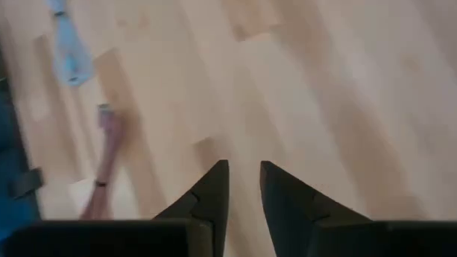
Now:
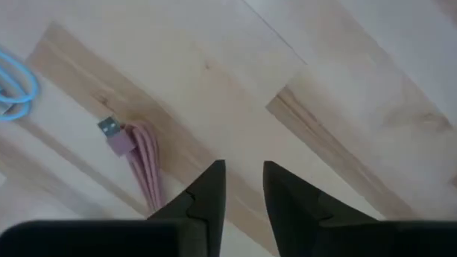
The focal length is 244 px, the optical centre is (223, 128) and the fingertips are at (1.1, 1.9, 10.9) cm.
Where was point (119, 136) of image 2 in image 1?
[104, 115]
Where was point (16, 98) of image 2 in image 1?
[78, 73]
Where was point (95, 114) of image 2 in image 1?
[105, 99]
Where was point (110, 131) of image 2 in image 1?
[103, 111]
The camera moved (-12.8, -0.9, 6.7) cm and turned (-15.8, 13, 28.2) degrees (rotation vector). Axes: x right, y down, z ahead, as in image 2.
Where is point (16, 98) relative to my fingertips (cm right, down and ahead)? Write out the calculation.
Match in image 1: (78, 73)
Lens distortion: small
With the camera's turn undone = (78, 73) rotated by (15.8, -13, -28.2) degrees = (-54, 96)
Disparity in x = -54 − 16 = -70 px
Pixels from centre = -54 − 223 = -277 px
Depth = (focal length × move right − pixels from centre × move ahead) ÷ disparity = (244 × (-12.8) − (-277) × 6.7) ÷ (-70) = (-3123.2 − (-1855.9)) ÷ (-70) = -1267.3 ÷ (-70) = 18.1 cm
Right of the camera ≈ -15.6 cm
Down from the camera ≈ -2.2 cm
From the fingertips = (right, down, depth) − fingertips = (-15.6, -2.2, 18.1) − (1.1, 1.9, 10.9) = (-16.7, -4.1, 7.2) cm
Between the fingers? no
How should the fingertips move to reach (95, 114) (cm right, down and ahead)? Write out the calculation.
Match in image 1: (105, 99)
Lens distortion: small
With the camera's turn undone = (105, 99) rotated by (15.8, -13, -28.2) degrees = (4, 108)
Disparity in x = 4 − 95 = -91 px
Pixels from centre = 4 − 223 = -219 px
Depth = (focal length × move right − pixels from centre × move ahead) ÷ disparity = (244 × (-12.8) − (-219) × 6.7) ÷ (-91) = (-3123.2 − (-1467.3)) ÷ (-91) = -1655.9 ÷ (-91) = 18.2 cm
Right of the camera = (x − centre x) × depth ÷ focal length = (95 − 223) × 18.2 ÷ 244 = -9.5 cm
Down from the camera = (y − centre y) × depth ÷ focal length = (114 − 128) × 18.2 ÷ 244 = -1.0 cm
From the fingertips = (right, down, depth) − fingertips = (-9.5, -1.0, 18.2) − (1.1, 1.9, 10.9) = (-10.6, -2.9, 7.3) cm
Between the fingers? no
